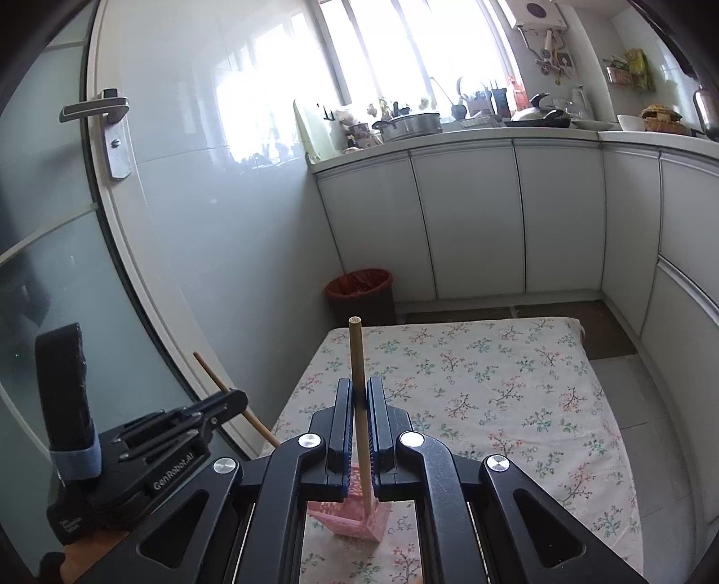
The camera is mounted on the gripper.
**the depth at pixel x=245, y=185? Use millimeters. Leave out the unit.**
673

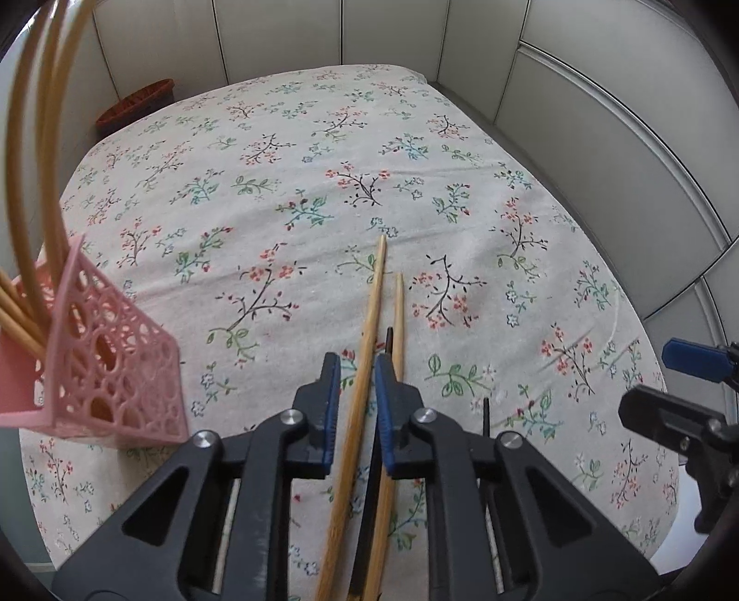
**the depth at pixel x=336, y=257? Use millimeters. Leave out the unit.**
184

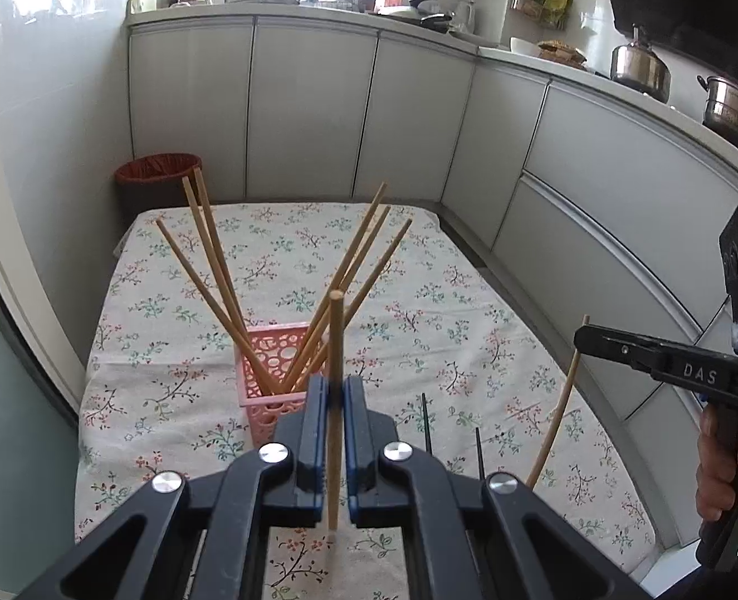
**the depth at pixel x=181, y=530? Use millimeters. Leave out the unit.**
53

